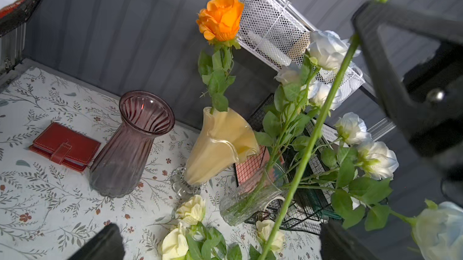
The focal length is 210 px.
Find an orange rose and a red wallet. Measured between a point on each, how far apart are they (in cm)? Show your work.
Orange rose: pixel (218, 21), depth ≈ 31.8 cm
Red wallet: pixel (68, 148), depth ≈ 43.0 cm
Gap across the image ≈ 36.9 cm
Depth gap = 43.0 - 31.8 = 11.2 cm
Straight-line distance = √(gap across the image² + depth gap²) = √(36.9² + 11.2²) = 38.6 cm
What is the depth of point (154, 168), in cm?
54.5
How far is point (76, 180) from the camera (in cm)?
42.0
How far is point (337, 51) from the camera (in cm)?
32.4
